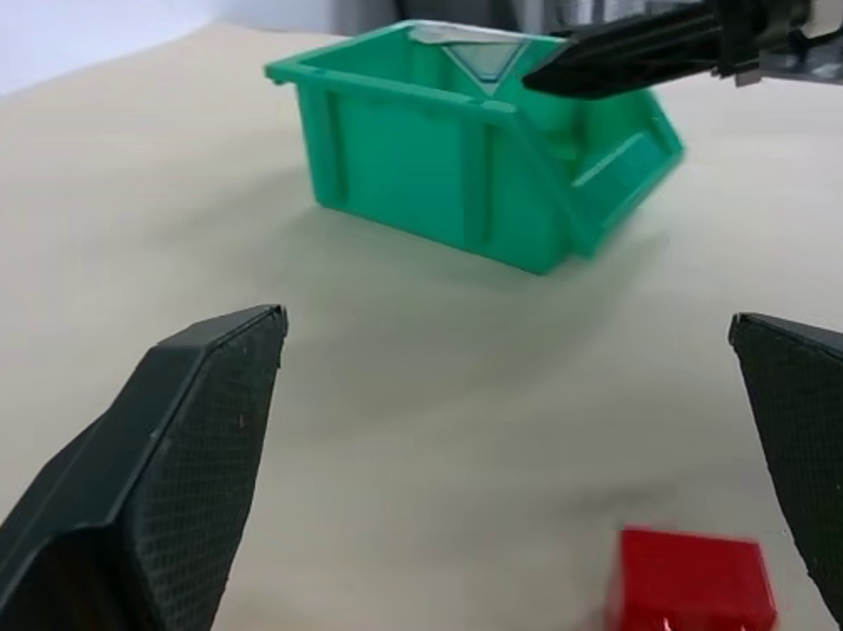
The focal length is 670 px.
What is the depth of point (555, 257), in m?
0.311
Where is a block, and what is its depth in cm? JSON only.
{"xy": [689, 608], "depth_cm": 14.1}
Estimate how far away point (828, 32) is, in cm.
22.5
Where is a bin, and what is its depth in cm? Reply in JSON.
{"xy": [432, 145], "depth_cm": 31.4}
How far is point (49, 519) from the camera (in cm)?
5.6
